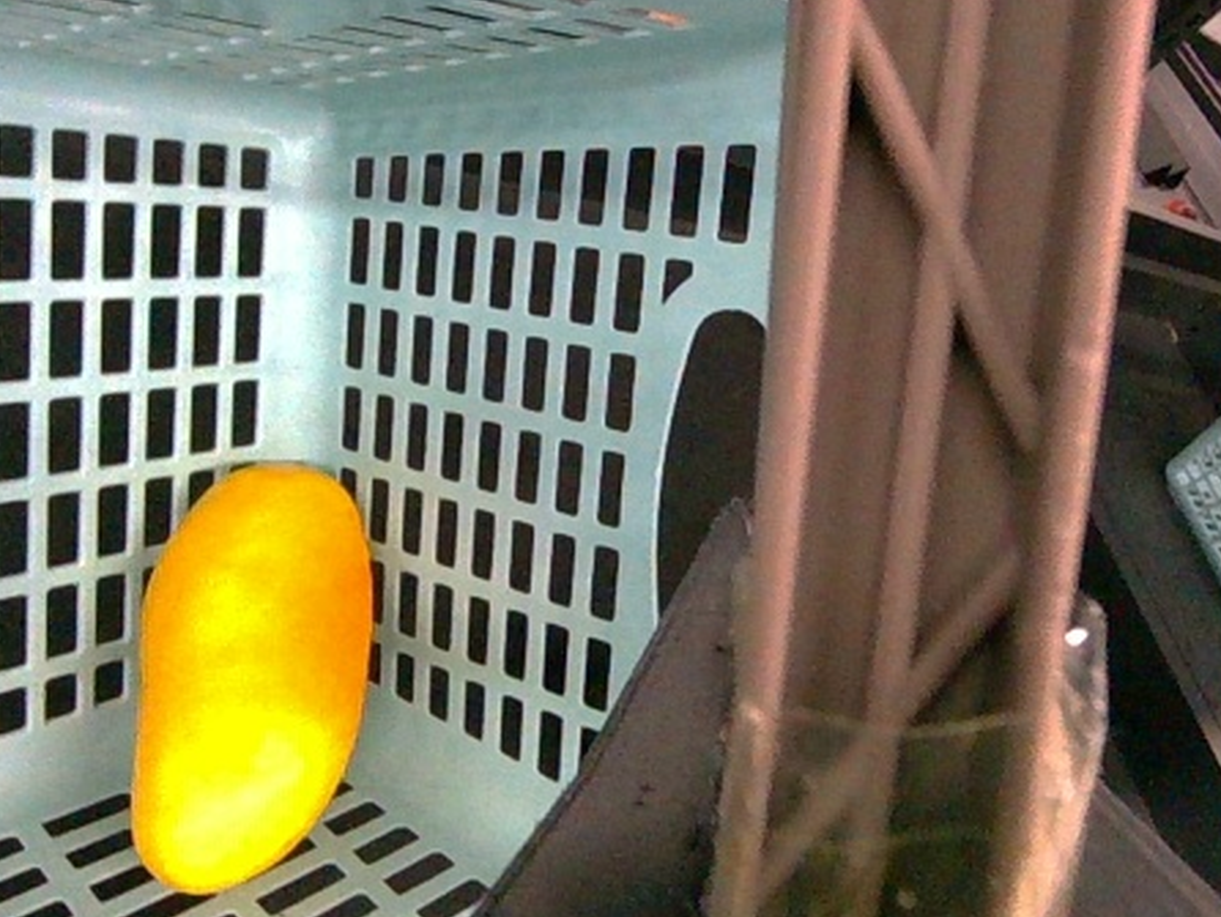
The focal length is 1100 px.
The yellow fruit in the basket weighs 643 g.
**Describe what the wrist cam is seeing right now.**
The view looks into a pale blue-green plastic basket with rows of rectangular holes, and a yellow mango-like fruit is propped in its corner. A ribbed brownish gripper finger with diagonal struts takes up much of the right side. Behind it there are dark surfaces and part of another light-coloured item at the right edge.

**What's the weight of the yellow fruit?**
The yellow fruit weighs 643 g.

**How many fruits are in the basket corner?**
There is one fruit in the corner.

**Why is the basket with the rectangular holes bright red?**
It isn't red, it's a pale blue-green.

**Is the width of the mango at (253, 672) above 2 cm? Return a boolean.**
true

